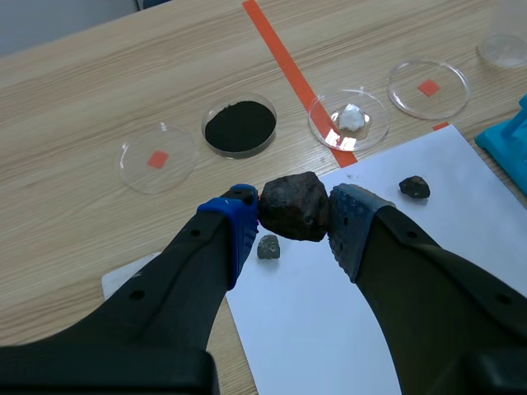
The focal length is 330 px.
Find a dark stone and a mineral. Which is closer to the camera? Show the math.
Dark stone: pixel (414, 188), depth: about 31.1 cm
Mineral: pixel (296, 206), depth: about 13.8 cm
Compare the depths: 13.8 < 31.1
Closer to the camera: mineral
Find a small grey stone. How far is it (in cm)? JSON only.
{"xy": [268, 247], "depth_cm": 29.4}
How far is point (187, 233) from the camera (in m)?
0.105
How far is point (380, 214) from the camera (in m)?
0.114
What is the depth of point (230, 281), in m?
0.131
